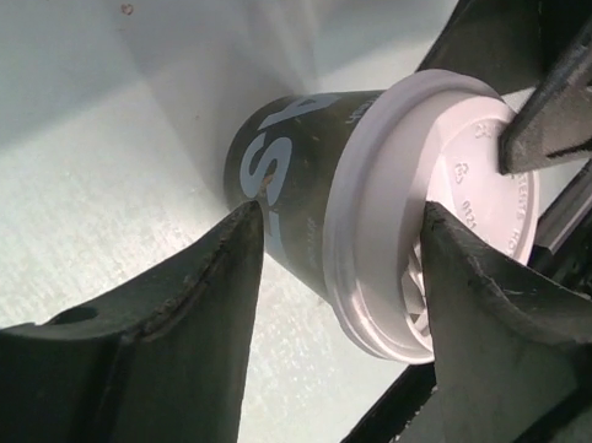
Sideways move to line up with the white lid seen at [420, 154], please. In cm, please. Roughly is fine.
Right by 2 cm.
